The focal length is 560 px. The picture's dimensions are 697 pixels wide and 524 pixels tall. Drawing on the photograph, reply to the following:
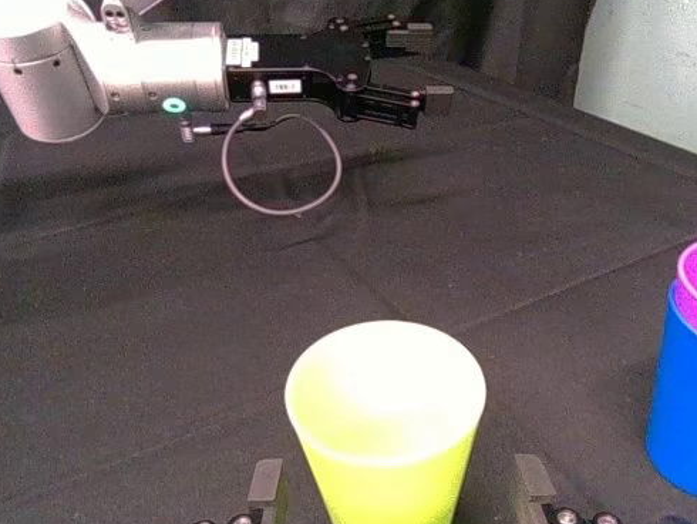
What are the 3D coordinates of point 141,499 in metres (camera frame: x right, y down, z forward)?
(-0.092, 0.105, 0.243)

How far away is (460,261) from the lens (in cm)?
38.6

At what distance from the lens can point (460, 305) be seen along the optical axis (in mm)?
343

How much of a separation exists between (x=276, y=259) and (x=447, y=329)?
0.140 metres

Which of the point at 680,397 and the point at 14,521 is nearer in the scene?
the point at 680,397

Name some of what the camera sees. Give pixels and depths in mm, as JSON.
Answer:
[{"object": "yellow-green cup", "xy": [386, 439], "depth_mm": 207}]

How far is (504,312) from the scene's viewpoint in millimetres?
336

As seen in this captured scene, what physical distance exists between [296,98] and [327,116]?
278 millimetres

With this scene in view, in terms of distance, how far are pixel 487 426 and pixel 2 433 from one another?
9.59 inches

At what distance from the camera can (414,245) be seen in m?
0.407

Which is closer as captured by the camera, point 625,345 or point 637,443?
point 637,443

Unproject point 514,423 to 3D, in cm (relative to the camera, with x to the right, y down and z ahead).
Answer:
(8.0, 7.8, 26.2)

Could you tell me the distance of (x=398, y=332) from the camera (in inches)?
7.96

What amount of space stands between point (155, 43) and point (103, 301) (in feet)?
0.554

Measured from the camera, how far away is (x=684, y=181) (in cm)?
45.9

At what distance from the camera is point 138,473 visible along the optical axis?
0.254 metres

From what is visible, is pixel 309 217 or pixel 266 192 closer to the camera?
pixel 309 217

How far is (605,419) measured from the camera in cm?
26.0
